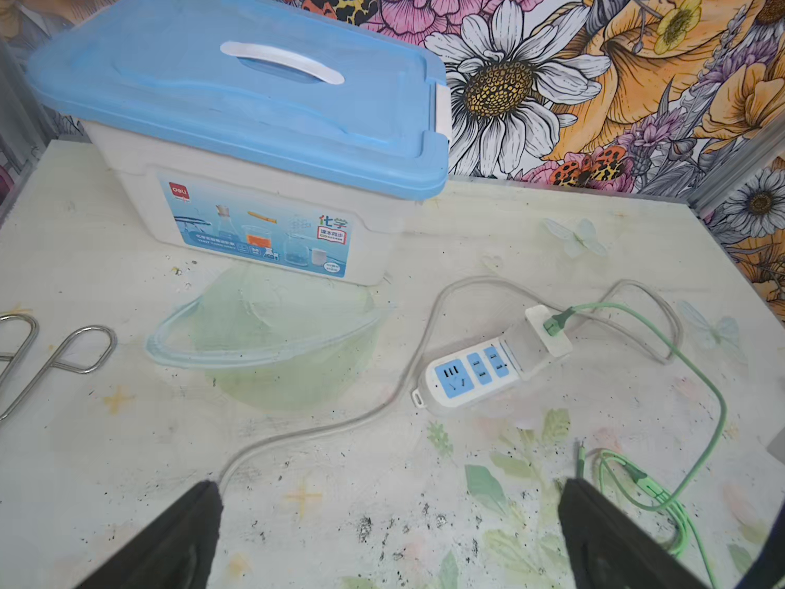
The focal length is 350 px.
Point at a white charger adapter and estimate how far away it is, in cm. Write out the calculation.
Location: (463, 377)
Opposite edges: (415, 404), (547, 333)
Span in pixels = √((547 - 415)² + (404 - 333)²) = 150 px
Real span ≈ 15.3 cm
Depth = focal length · real span / span in pixels = 350 · 15.3 / 150 = 35.7 cm
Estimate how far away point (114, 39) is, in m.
0.303
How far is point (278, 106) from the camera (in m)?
0.302
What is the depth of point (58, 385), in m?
0.311
